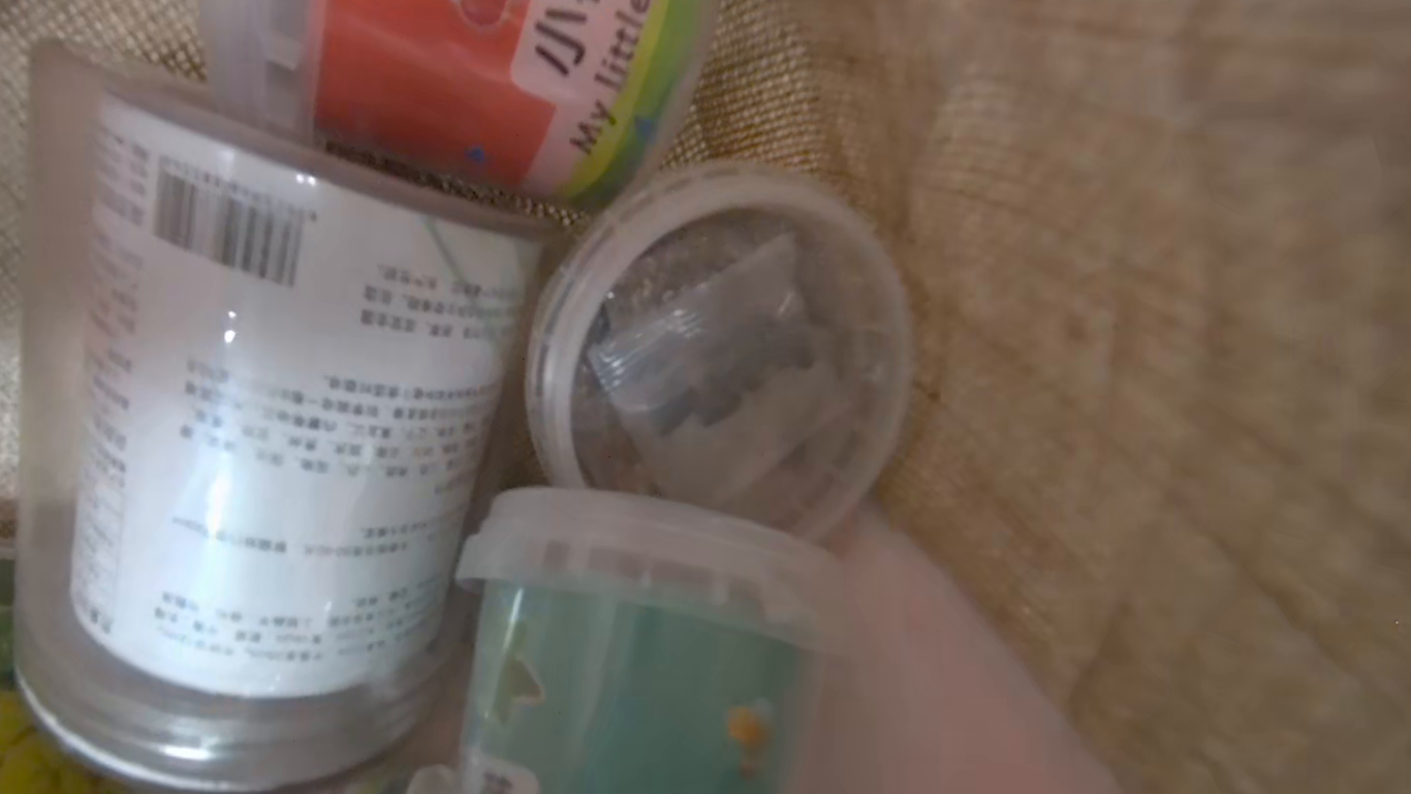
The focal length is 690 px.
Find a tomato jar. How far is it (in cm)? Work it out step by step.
Pixel: (470, 8)
Edge pixels: (202, 39), (709, 39)
Apparent span = 709 - 202 = 507 px
Real span ≈ 7.6 cm
Depth = focal length * real span / apparent span = 690 * 7.6 / 507 = 10.3 cm
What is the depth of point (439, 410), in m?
0.116
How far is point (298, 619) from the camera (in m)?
0.119
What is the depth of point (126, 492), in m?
0.109
